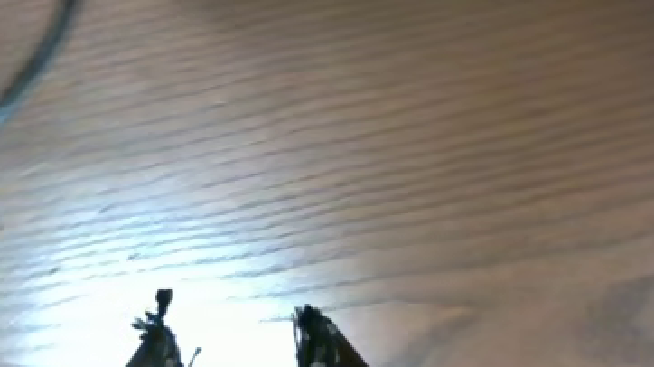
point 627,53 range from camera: 228 mm
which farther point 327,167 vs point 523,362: point 523,362
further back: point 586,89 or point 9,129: point 586,89
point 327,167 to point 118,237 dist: 79 mm
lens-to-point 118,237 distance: 203 mm
